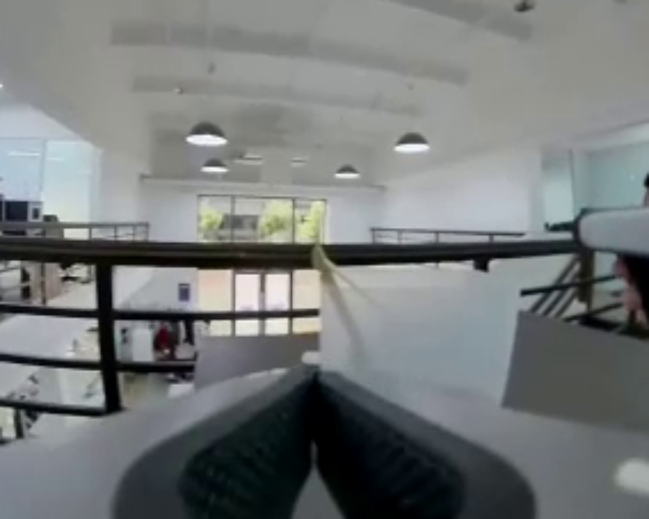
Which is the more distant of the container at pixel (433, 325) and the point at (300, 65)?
the point at (300, 65)

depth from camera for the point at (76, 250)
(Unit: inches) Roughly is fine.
approx. 36 in

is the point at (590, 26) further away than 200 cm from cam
yes

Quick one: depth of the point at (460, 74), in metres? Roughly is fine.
approx. 5.00 m

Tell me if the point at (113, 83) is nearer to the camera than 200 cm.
no

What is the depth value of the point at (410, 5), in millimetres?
approx. 3180 mm

